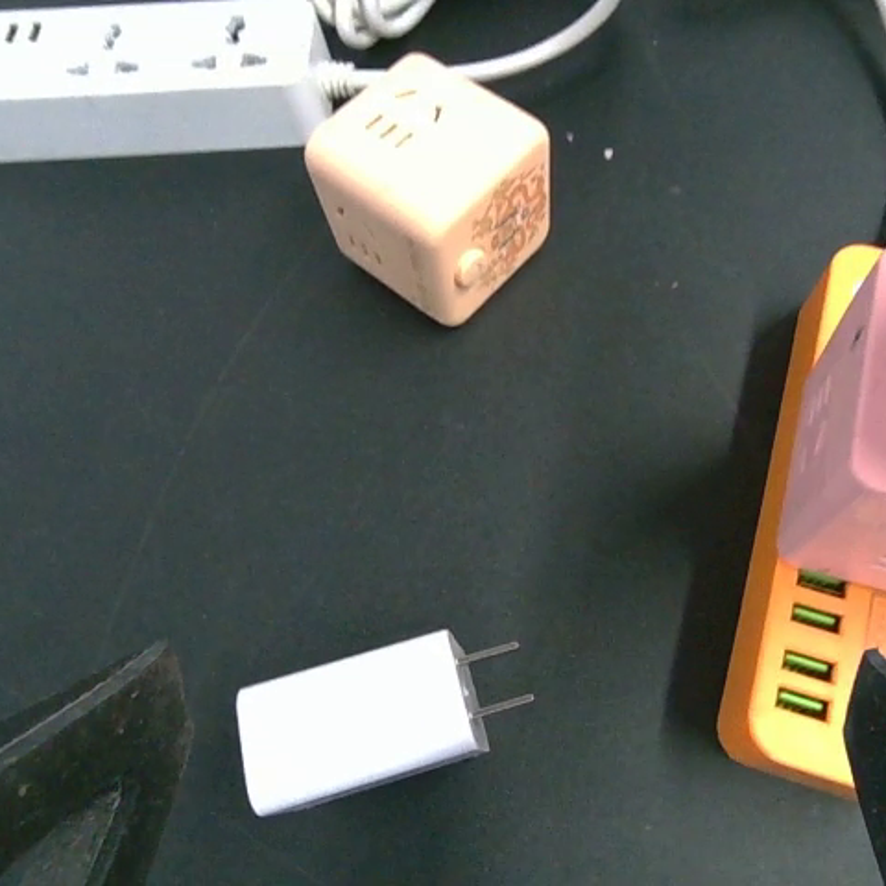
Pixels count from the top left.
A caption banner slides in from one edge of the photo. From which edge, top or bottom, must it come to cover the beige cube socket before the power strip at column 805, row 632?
top
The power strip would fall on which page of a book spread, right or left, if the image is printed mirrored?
left
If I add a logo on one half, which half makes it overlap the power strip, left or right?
right
